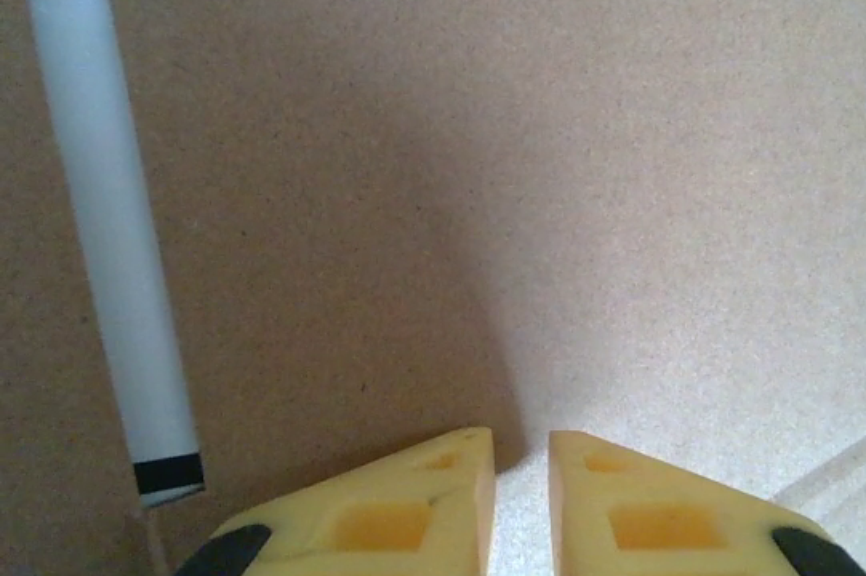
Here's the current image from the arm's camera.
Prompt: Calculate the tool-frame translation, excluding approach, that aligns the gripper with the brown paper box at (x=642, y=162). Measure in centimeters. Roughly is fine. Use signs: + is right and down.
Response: [2, -4]

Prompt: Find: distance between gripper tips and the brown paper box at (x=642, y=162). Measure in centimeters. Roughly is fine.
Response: 5

